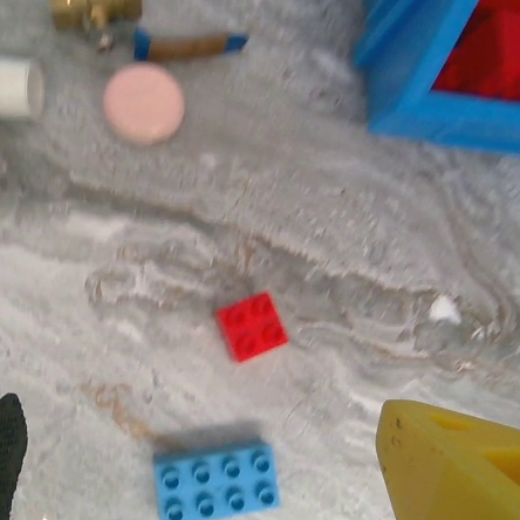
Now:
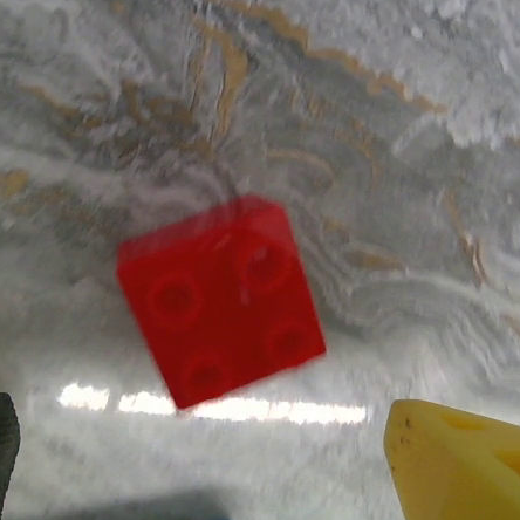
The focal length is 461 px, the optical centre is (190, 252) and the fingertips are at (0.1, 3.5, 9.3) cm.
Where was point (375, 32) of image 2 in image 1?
[294, 239]
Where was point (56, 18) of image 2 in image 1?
[193, 239]
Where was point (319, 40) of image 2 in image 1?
[275, 242]
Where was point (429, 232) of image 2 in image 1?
[325, 307]
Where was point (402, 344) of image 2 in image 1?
[324, 354]
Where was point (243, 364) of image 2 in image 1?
[261, 342]
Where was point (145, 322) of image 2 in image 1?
[228, 328]
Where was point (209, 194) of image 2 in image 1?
[242, 294]
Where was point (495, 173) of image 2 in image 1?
[347, 286]
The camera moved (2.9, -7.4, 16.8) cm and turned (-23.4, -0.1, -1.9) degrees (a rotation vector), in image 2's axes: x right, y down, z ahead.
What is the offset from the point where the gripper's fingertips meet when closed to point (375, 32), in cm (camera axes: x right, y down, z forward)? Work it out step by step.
In image 1: (294, 239)
Lens distortion: small
Corrected for the turn = (294, 239) rotated by (23.4, 0.1, 1.9) degrees = (309, 41)
Parallax in x = 309 − 375 = -66 px
Pixels from centre = 309 − 190 = 119 px
Depth = (focal length × move right − pixels from centre × move ahead) / parallax = (461 × 2.9 − 119 × 16.8) / (-66) = (1336.9 − 1999.2) / (-66) = -662.3 / (-66) = 10.0 cm
Right of the camera = (x − centre x) × depth / focal length = (375 − 190) × 10.0 / 461 = 4.0 cm
Down from the camera = (y − centre y) × depth / focal length = (32 − 252) × 10.0 / 461 = -4.8 cm
Offset = (right, down, depth) − fingertips = (4.0, -4.8, 10.0) − (0.1, 3.5, 9.3) = (3.9, -8.3, 0.7) cm
Would the fingertips close on that exact spot? no
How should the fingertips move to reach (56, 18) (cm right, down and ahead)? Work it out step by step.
In image 1: (193, 239)
Lens distortion: small
Corrected for the turn = (193, 239) rotated by (23.4, 0.1, 1.9) degrees = (198, 37)
Parallax in x = 198 − 56 = 142 px
Pixels from centre = 198 − 190 = 8 px
Depth = (focal length × move right − pixels from centre × move ahead) / parallax = (461 × 2.9 − 8 × 16.8) / 142 = (1336.9 − 134.4) / 142 = 1202.5 / 142 = 8.5 cm
Right of the camera = (x − centre x) × depth / focal length = (56 − 190) × 8.5 / 461 = -2.5 cm
Down from the camera = (y − centre y) × depth / focal length = (18 − 252) × 8.5 / 461 = -4.3 cm
Offset = (right, down, depth) − fingertips = (-2.5, -4.3, 8.5) − (0.1, 3.5, 9.3) = (-2.6, -7.8, -0.8) cm
Would the fingertips close on that exact spot? no
